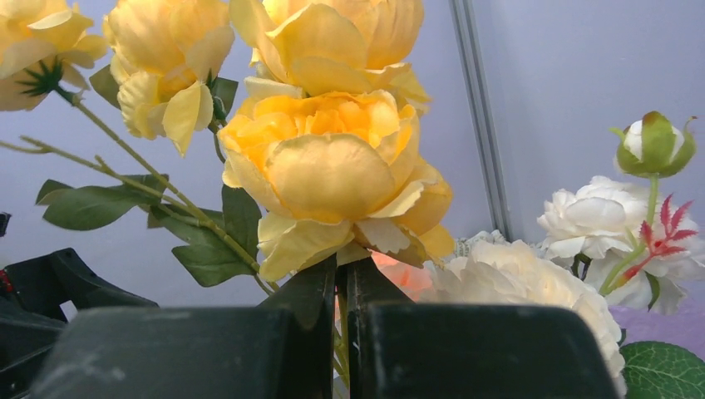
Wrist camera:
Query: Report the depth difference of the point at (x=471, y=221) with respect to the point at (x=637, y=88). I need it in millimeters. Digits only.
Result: 367
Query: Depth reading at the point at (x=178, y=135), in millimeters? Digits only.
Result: 117
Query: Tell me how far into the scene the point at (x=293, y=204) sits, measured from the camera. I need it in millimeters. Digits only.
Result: 87
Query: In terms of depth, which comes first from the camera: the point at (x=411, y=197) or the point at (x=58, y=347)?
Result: point at (x=58, y=347)
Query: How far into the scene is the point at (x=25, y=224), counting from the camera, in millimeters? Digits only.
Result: 580
